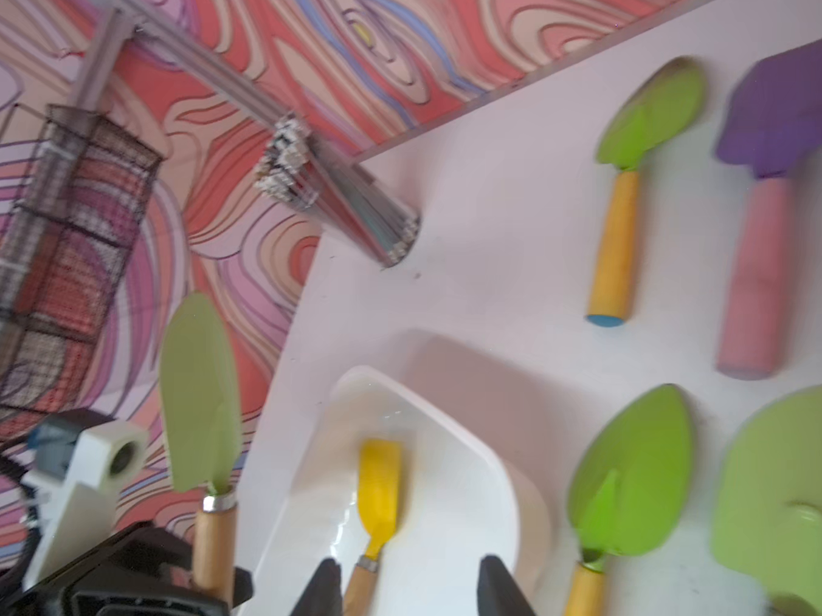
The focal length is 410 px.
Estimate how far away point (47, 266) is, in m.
0.548
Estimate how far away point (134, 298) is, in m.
0.627
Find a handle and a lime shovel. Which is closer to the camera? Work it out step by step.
Handle: pixel (757, 301), depth: about 21.5 cm
Lime shovel: pixel (664, 106), depth: about 29.4 cm
Comparison: 21.5 < 29.4
Closer to the camera: handle
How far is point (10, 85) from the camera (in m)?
0.513
